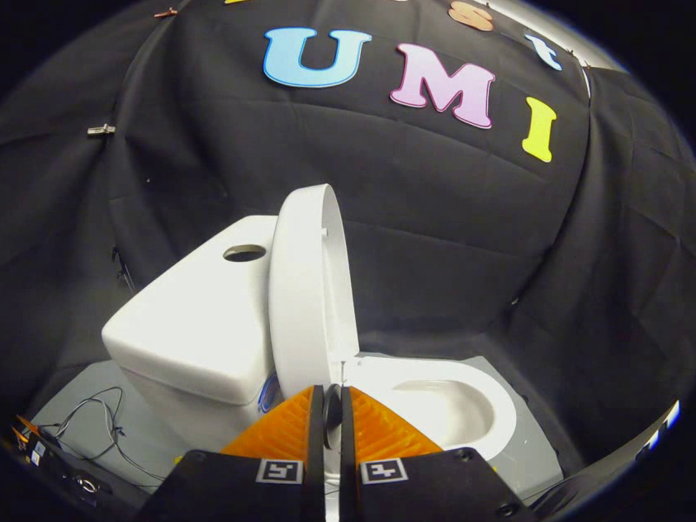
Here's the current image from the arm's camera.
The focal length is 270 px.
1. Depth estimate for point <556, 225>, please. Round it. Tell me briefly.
90 centimeters or so.
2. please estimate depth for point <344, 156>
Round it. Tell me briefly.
Somewhere near 76 centimeters.
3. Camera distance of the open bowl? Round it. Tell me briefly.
Around 58 centimeters.
